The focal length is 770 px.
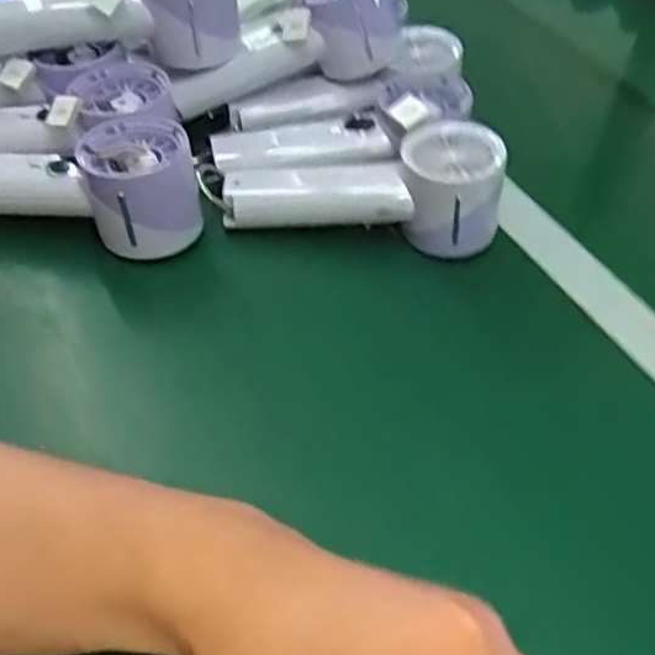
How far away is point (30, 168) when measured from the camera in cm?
46.3

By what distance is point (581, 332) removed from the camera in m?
0.612

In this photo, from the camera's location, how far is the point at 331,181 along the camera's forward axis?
0.488 meters

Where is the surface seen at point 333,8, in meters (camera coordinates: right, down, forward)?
(0.004, -0.210, 0.503)

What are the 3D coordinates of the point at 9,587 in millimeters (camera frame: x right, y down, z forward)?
(-106, 86, 260)

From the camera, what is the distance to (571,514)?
26.56 inches

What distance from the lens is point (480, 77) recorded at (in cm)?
92.5

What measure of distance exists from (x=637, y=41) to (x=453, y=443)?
0.582m

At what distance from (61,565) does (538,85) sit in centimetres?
87.7

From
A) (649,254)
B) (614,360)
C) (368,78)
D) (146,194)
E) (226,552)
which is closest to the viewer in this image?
(226,552)

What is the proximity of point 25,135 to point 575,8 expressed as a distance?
79.3 centimetres

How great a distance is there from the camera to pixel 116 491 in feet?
0.938

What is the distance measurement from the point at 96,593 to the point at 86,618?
0.011 metres

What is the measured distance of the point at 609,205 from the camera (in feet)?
3.281

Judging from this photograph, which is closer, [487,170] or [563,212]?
[487,170]

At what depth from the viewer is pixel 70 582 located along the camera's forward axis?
0.261 m

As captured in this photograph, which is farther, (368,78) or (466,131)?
(368,78)

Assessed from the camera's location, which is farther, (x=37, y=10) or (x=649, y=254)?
(x=649, y=254)

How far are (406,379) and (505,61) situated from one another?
1.737ft

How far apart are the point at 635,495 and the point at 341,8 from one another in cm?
46.8

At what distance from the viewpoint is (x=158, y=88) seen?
474 millimetres

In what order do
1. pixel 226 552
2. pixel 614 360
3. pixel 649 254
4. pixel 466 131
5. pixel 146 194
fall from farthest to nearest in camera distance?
pixel 649 254, pixel 614 360, pixel 466 131, pixel 146 194, pixel 226 552

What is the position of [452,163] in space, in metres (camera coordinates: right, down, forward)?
(0.076, -0.100, 0.469)
